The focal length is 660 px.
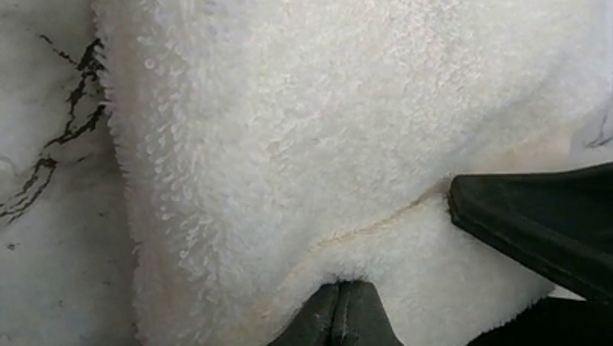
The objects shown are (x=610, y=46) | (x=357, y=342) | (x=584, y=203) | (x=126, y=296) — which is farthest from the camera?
(x=610, y=46)

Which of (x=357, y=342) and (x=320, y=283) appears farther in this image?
(x=320, y=283)

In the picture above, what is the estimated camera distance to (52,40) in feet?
0.36

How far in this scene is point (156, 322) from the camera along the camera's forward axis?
119 millimetres

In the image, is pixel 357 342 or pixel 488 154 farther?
pixel 488 154

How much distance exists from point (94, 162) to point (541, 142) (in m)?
0.12

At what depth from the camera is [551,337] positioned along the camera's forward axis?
17.1 centimetres

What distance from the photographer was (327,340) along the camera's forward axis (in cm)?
10.4

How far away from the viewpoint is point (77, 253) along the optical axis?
4.61 inches

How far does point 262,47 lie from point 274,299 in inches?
1.92

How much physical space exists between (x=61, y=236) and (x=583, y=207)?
4.52 inches

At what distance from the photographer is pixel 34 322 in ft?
0.37

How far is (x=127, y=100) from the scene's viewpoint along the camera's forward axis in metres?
0.11

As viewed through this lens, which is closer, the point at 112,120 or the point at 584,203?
the point at 112,120

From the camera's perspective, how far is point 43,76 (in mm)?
109

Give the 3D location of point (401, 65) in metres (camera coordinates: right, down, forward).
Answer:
(0.021, -0.023, 0.143)

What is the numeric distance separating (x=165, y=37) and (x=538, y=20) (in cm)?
10.4

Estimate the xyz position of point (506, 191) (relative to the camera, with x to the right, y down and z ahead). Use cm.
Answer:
(4.9, 0.4, 15.6)

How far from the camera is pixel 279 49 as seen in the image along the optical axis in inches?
4.87

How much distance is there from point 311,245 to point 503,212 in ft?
0.15

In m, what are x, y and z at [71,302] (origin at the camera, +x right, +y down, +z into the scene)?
(-0.041, 0.023, 0.118)

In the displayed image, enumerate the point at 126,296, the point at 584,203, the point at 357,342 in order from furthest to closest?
the point at 584,203
the point at 126,296
the point at 357,342
